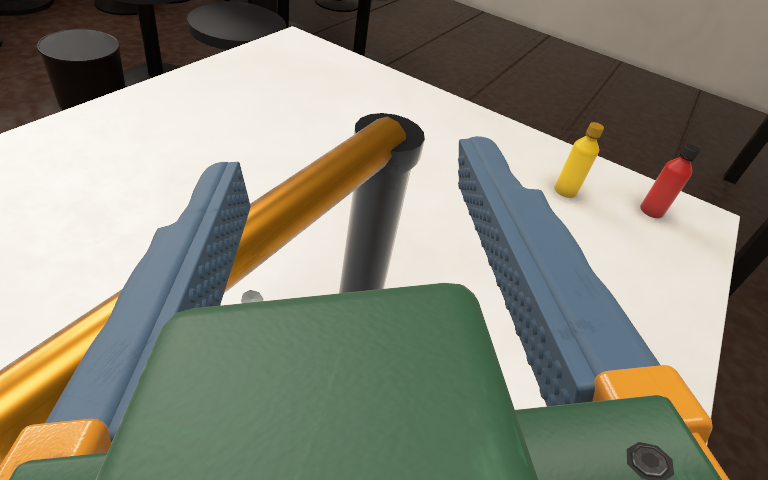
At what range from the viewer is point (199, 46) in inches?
113.73

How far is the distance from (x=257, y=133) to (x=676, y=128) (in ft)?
9.485

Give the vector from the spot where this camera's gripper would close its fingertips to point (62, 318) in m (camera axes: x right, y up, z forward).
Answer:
(-0.368, -0.114, 0.443)

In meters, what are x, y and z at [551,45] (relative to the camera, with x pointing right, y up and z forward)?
(1.203, 1.397, 3.725)

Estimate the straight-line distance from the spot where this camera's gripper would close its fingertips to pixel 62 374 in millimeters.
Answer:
174

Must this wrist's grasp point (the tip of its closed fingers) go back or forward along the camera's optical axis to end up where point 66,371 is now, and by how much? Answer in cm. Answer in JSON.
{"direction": "forward", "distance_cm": 7.1}

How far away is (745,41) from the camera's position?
3.269 m

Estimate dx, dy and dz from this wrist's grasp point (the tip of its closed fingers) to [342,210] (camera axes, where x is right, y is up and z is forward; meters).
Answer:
(-0.056, 0.026, 0.662)

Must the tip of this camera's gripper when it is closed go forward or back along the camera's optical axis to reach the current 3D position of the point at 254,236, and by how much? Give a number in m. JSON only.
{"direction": "forward", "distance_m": 0.153}

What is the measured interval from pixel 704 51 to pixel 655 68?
300 mm

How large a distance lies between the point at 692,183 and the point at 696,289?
6.918 feet

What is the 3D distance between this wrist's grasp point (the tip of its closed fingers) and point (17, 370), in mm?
184

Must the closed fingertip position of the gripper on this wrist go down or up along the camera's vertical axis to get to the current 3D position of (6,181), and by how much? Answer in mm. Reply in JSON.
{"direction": "up", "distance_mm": 65}

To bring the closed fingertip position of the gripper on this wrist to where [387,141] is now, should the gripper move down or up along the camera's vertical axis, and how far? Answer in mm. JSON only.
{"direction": "up", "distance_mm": 59}

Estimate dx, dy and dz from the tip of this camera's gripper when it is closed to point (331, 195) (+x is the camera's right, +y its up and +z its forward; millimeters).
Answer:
(-27, 11, 206)

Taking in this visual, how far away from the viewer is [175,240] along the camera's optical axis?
12.3 cm

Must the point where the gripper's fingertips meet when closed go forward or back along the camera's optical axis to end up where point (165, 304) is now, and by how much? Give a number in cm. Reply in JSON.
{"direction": "back", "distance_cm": 6.3}

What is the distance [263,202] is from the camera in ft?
1.110

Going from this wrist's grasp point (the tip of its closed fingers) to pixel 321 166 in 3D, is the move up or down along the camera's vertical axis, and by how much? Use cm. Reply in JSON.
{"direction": "up", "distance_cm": 3.2}

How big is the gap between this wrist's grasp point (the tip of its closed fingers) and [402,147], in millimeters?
274
